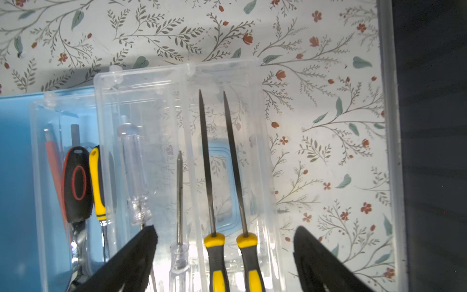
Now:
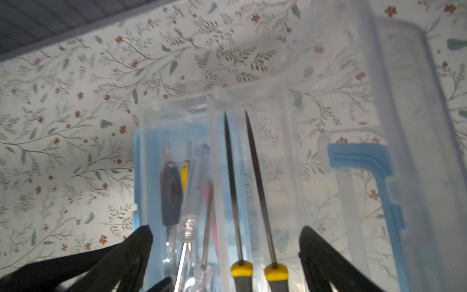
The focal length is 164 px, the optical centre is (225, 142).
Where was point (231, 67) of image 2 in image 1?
[152, 36]
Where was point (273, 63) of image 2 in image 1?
[200, 43]
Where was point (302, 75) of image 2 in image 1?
[228, 63]
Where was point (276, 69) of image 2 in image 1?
[202, 50]
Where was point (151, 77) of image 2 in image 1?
[44, 26]
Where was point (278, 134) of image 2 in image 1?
[194, 123]
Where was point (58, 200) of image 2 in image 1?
out of view
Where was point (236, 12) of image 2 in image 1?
out of view
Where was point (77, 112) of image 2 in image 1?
out of view
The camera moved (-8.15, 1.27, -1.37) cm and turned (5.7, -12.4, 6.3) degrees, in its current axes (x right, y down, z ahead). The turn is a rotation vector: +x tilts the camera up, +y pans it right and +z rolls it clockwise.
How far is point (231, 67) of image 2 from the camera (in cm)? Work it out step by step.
Same point in image 1: (152, 36)
Lens distortion: small, but non-square pixels can throw off triangulation
Depth by eye ≈ 30.3 cm
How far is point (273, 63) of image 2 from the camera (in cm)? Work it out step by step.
Same point in image 1: (200, 43)
Lens distortion: small, but non-square pixels can throw off triangulation
Depth by eye ≈ 28.8 cm
